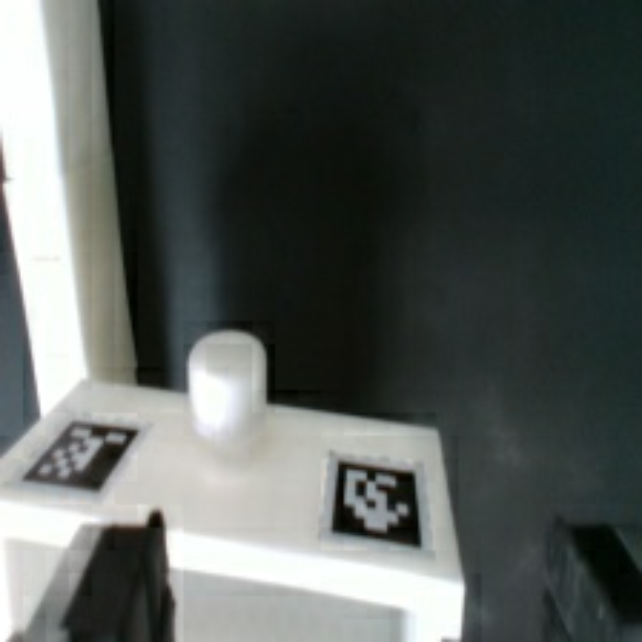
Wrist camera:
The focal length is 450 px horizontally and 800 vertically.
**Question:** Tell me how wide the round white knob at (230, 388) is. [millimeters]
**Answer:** 17 millimeters

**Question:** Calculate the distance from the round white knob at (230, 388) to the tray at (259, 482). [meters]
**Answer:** 0.017 meters

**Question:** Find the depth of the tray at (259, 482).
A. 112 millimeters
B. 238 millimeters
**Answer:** A

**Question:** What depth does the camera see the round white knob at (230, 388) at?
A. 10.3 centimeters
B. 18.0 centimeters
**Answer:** A

